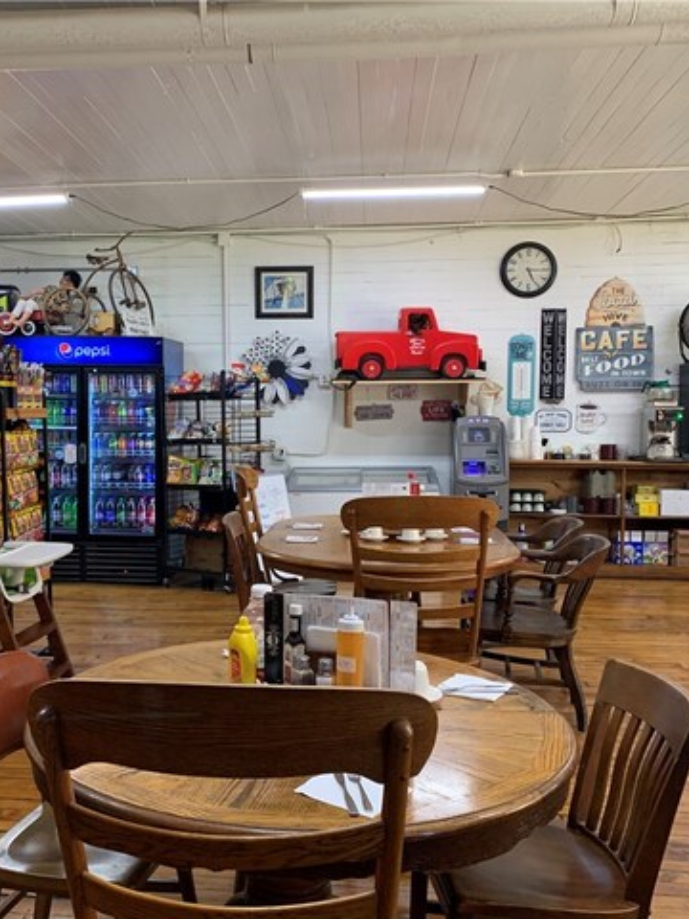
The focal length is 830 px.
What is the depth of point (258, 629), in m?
2.064
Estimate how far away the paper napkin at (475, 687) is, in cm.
206.8
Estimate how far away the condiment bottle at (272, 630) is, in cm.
187.1
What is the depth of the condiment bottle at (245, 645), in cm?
190.5
